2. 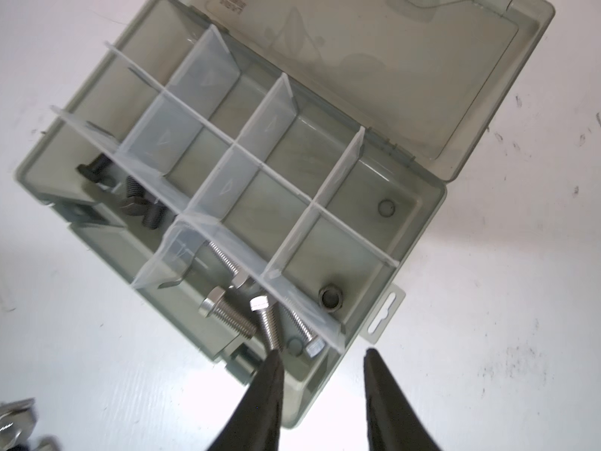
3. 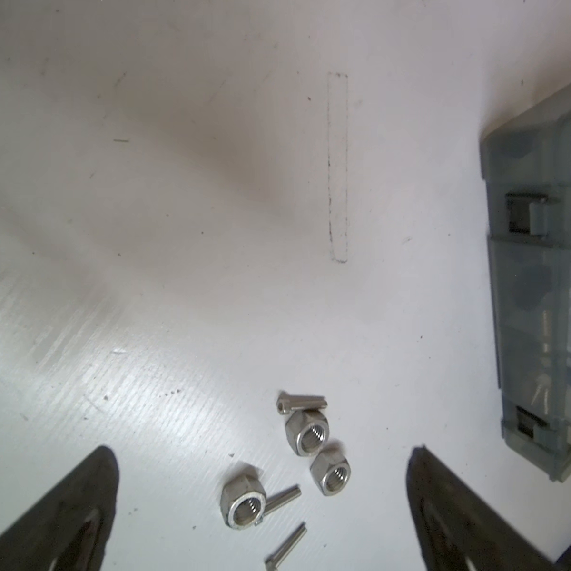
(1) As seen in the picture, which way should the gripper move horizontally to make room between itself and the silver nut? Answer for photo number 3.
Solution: Left
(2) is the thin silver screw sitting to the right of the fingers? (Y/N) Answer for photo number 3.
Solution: Y
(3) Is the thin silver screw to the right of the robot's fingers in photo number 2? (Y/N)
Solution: N
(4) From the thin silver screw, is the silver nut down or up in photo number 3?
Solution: Up
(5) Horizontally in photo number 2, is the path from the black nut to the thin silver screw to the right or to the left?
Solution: Left
